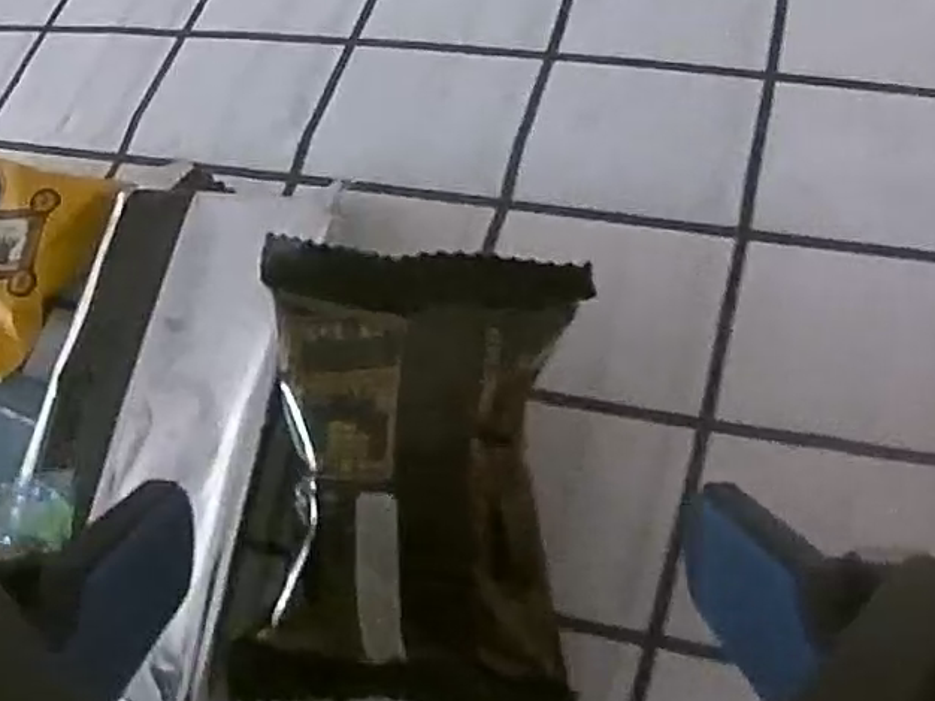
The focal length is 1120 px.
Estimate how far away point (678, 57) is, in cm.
22.4
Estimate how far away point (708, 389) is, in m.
0.185
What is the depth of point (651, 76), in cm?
22.4
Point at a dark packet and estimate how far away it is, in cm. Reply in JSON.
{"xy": [409, 592], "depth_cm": 15.6}
